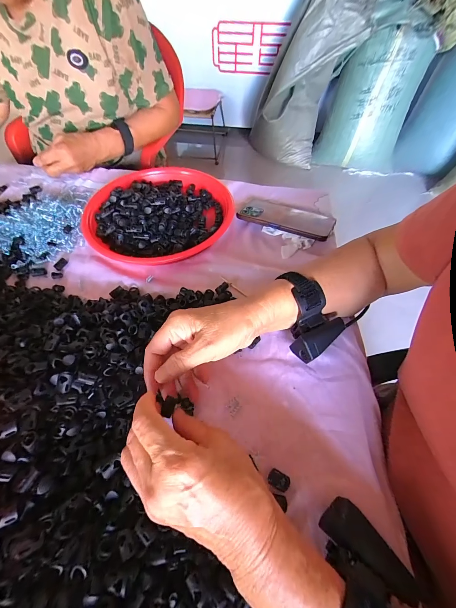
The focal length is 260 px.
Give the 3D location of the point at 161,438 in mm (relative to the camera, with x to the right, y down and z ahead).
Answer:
(-48, 96, 183)

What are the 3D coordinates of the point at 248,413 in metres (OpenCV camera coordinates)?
(0.023, 0.123, 0.289)

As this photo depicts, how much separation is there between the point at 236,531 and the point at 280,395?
0.475 ft

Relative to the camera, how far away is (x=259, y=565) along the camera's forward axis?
0.552ft

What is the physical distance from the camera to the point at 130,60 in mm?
519

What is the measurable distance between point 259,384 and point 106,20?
0.697 m

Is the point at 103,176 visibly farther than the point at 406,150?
No

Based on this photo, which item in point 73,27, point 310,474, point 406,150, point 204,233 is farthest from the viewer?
point 406,150

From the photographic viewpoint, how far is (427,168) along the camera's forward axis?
4.410ft

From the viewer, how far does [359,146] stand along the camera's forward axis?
1.306m

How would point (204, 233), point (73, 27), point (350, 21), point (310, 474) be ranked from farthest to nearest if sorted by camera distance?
point (350, 21), point (73, 27), point (204, 233), point (310, 474)

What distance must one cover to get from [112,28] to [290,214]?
0.493 metres

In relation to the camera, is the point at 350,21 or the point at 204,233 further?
the point at 350,21

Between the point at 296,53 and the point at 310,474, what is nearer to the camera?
the point at 310,474

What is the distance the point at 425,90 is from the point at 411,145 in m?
0.218

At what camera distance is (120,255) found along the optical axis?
392 mm

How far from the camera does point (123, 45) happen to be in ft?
1.632

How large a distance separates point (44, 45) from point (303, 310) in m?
0.703

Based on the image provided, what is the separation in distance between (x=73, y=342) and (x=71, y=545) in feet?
0.586

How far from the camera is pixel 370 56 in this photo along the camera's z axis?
1.112m

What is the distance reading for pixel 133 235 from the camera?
41.6 cm

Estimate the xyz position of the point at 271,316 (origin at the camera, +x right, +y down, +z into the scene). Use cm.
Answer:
(4.8, 1.4, 28.0)

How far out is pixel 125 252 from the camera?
0.410 meters
